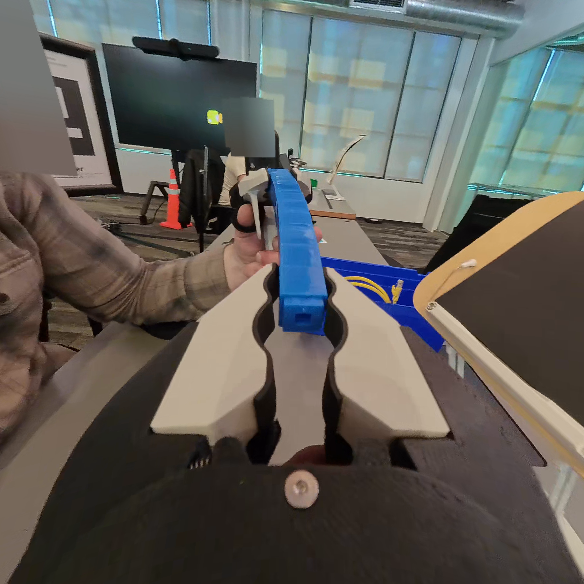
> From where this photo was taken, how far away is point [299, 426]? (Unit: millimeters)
~379 millimeters
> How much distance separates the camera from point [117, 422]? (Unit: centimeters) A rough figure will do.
~6 centimeters
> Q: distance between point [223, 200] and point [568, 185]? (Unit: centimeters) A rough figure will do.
~573 centimeters
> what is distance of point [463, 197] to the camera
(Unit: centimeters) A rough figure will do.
~465 centimeters
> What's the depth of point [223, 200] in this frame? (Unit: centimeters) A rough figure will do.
~241 centimeters
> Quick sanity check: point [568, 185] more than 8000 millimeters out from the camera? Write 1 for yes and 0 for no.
0
